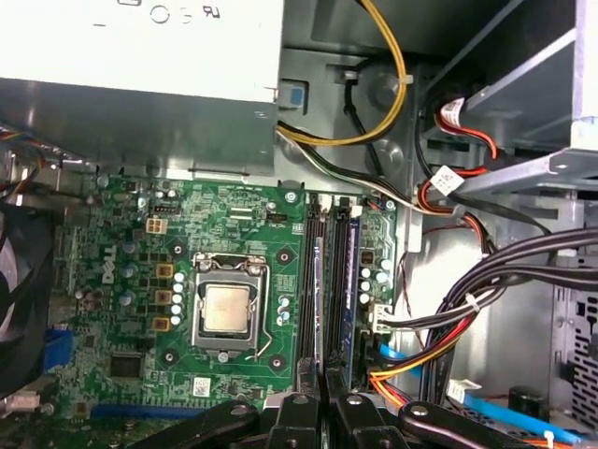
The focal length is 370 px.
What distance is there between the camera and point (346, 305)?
253 mm

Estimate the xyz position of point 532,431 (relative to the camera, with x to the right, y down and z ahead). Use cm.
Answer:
(14.7, 12.7, 23.0)

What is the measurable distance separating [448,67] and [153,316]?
0.867ft

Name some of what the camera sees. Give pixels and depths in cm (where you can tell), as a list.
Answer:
- processor (226, 311): 25.5 cm
- grey power supply box (141, 84): 12.3 cm
- green board (122, 235): 25.9 cm
- memory strip (318, 299)

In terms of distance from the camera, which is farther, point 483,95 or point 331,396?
point 483,95

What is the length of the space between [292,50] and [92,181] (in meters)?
0.176

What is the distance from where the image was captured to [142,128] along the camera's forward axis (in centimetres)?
17.0

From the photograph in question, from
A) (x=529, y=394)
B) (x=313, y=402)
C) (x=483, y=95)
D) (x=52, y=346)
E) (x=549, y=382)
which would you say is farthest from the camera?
(x=549, y=382)

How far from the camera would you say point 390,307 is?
0.810 ft

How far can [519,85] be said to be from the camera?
181 mm

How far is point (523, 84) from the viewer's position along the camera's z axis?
0.588 ft

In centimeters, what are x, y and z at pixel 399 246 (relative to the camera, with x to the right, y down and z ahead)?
(7.7, 1.3, 28.1)

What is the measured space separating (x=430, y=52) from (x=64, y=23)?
23.5cm

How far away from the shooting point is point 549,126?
0.235 m

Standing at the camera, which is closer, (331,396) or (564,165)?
(331,396)

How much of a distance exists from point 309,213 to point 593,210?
204 millimetres

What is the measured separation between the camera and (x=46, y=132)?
0.616 feet

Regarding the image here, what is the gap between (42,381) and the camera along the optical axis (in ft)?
0.789
